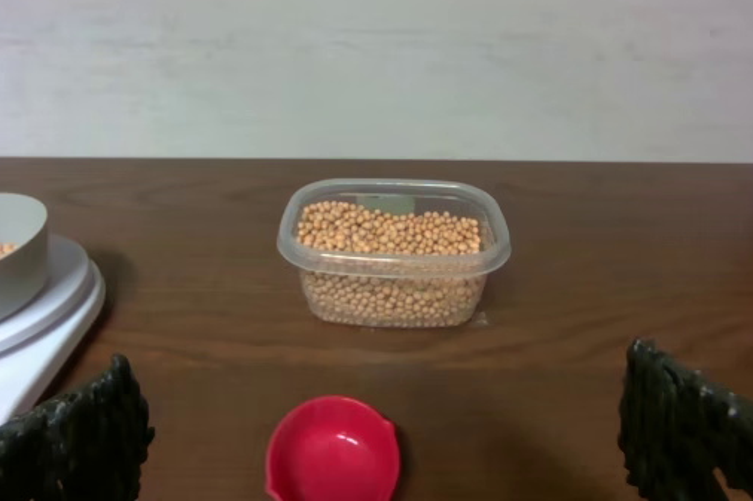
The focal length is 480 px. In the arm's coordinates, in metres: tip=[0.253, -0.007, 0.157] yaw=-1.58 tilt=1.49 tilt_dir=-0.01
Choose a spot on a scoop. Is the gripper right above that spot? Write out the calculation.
Scoop: at (335, 449)
Where the gripper would land: below the image
Error right in the image ~ -0.019 m
Error up in the image ~ 0.101 m
Image right, in the arm's axes = (cos(yaw), sin(yaw)) = (cos(-1.58), sin(-1.58)) = (-0.009, -1.000)
Image up, in the arm's axes = (-sin(yaw), cos(yaw)) = (1.000, -0.009)
Move = error right * image right + error up * image up = -0.019 * (-0.009, -1.000) + 0.101 * (1.000, -0.009) = (0.101, 0.018) m
New position = tip + move = (0.253, -0.007) + (0.101, 0.018) = (0.354, 0.011) m
Length of the move = sqrt(0.101**2 + 0.018**2) = 0.103 m
Lined up (within 0.02 m)? 0.103 >= 0.02, so no
